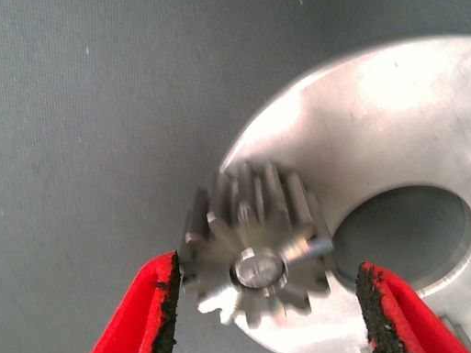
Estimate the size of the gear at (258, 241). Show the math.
Actual size ≈ 3.7 cm
Edges: (181, 263), (325, 224)
Size in the image = √((325 − 181)² + (263 − 224)²) = 149 px
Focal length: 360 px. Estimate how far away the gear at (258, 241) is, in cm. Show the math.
Distance from the camera = focal length × actual size ÷ size in the image = 360 × 3.7 ÷ 149 = 8.9 cm
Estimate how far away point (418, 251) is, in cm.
13.8
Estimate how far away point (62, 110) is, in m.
0.11
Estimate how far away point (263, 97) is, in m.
0.11
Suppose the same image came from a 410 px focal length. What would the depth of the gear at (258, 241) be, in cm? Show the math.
Distance from the camera = focal length × actual size ÷ size in the image = 410 × 3.7 ÷ 149 = 10.2 cm
